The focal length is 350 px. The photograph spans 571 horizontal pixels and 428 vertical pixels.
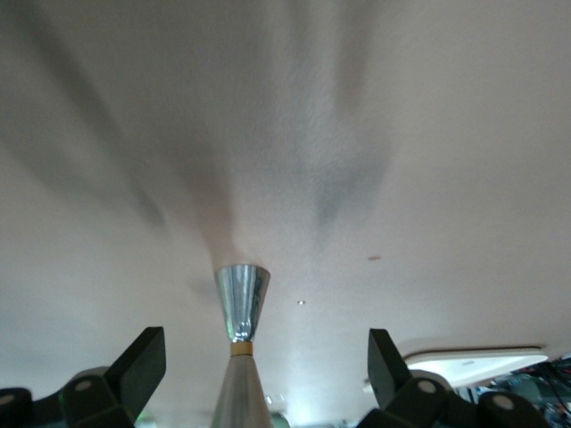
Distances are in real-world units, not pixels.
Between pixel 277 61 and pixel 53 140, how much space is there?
0.10m

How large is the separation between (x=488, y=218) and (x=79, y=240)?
0.794 feet

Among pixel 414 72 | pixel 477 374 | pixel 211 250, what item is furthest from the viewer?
pixel 477 374

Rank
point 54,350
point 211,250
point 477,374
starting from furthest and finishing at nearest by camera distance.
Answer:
1. point 477,374
2. point 54,350
3. point 211,250

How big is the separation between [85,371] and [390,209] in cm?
50.1

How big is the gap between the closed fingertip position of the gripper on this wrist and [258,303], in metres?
0.08

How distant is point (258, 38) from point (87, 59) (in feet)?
0.18

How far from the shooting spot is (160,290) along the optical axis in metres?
0.27

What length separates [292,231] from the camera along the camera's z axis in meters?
0.21

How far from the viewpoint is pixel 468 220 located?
206 mm

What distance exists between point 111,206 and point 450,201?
180 mm

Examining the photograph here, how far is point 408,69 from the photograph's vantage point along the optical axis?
0.12m

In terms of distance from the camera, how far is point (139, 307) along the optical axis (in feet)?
0.96

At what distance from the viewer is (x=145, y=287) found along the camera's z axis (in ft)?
0.86

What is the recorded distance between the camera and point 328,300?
0.30 meters

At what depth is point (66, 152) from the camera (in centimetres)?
14.3

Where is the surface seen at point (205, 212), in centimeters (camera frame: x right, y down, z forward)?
(-4.4, -0.3, 18.5)

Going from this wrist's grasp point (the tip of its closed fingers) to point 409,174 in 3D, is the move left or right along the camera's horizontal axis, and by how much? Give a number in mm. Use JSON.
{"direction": "right", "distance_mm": 69}

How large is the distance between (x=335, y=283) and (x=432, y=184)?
0.13 meters

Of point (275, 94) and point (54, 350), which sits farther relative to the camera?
point (54, 350)

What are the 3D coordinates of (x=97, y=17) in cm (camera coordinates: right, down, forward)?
(-5.6, -5.9, 10.1)

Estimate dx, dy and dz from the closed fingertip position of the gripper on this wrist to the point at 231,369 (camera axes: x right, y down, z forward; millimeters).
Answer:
(-25, 32, 49)

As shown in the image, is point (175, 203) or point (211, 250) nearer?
point (175, 203)

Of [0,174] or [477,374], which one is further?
[477,374]

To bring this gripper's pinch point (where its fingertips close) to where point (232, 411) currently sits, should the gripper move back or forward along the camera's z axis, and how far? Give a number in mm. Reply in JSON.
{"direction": "forward", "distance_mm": 25}

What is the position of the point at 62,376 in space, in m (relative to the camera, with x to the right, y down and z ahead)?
(-0.333, 0.234, 0.504)

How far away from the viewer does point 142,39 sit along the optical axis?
0.11m
